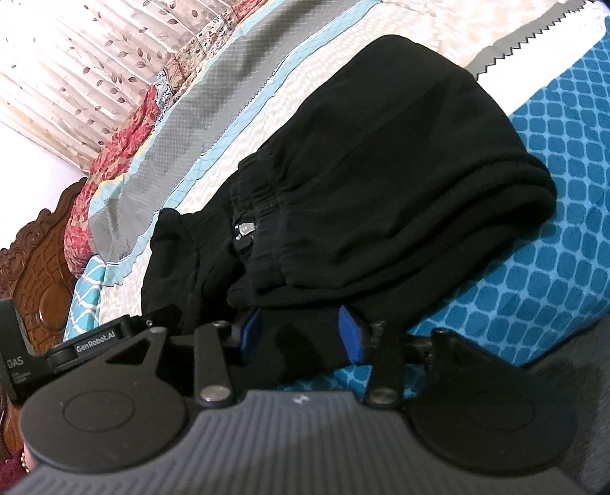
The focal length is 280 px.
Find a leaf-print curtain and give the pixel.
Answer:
[75, 61]

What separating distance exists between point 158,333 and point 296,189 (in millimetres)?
149

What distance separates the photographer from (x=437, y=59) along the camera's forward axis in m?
0.133

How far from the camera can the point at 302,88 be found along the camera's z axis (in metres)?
0.325

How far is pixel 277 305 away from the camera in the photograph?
0.574ft

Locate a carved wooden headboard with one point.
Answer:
(33,274)

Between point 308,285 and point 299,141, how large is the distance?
111 millimetres

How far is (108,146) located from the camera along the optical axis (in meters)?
1.119

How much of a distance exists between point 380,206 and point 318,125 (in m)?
0.085

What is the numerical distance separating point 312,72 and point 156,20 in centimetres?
120.8

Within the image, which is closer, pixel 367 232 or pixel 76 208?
pixel 367 232

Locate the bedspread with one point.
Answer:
(553, 235)

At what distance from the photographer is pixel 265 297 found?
0.183 m

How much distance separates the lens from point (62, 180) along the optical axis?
1.234 metres

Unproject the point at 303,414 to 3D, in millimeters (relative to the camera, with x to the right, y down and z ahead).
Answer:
(1, 34, 50)

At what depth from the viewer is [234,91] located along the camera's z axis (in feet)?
1.939

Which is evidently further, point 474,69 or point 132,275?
point 132,275

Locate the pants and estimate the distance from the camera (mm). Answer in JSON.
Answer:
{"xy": [380, 183], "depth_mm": 147}

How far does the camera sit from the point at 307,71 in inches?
13.39

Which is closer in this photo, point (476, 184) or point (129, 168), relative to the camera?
point (476, 184)

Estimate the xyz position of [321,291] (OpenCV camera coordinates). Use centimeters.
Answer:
(1.2, 2.5, 15.7)
